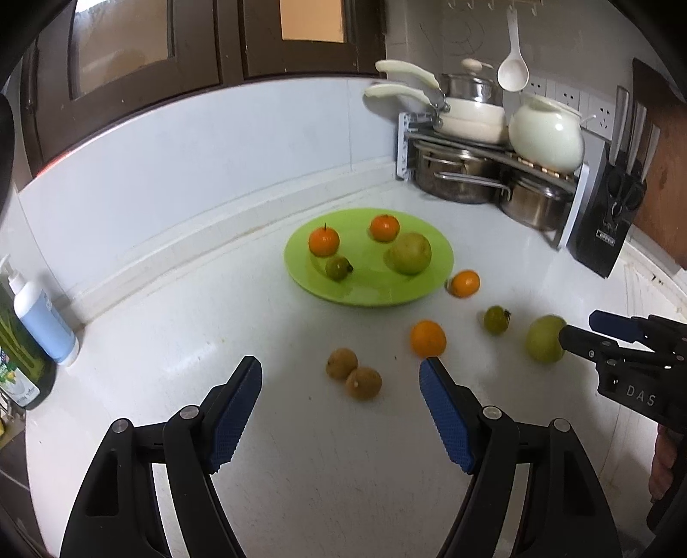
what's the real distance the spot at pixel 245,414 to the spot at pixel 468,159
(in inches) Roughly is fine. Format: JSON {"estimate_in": 20}
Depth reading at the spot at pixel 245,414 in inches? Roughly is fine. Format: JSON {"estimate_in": 3}
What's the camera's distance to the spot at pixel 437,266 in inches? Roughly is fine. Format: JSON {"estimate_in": 12}
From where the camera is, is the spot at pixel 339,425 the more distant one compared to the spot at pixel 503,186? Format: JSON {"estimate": false}
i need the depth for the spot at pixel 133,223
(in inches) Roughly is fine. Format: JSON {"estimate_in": 11}
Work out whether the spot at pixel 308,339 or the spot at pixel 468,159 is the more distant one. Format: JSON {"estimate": "spot at pixel 468,159"}
